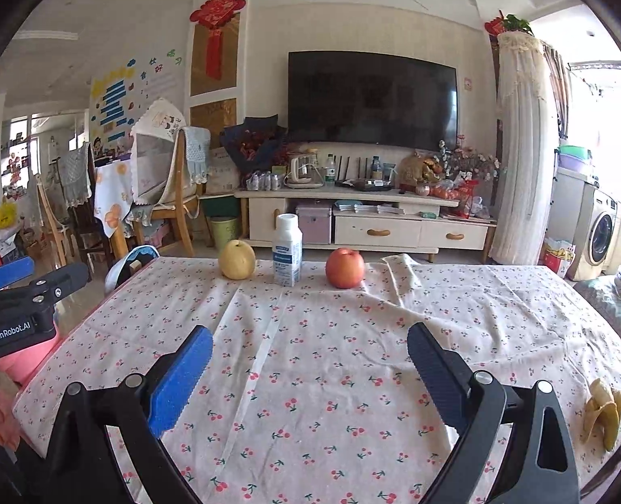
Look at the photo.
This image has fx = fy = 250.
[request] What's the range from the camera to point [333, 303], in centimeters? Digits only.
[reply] 42
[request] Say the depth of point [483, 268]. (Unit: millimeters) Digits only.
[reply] 528
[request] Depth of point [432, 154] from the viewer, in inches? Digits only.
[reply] 60
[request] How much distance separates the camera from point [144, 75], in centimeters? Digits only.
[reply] 146
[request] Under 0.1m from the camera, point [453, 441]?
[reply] No
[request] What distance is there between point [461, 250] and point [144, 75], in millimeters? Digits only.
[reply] 3113
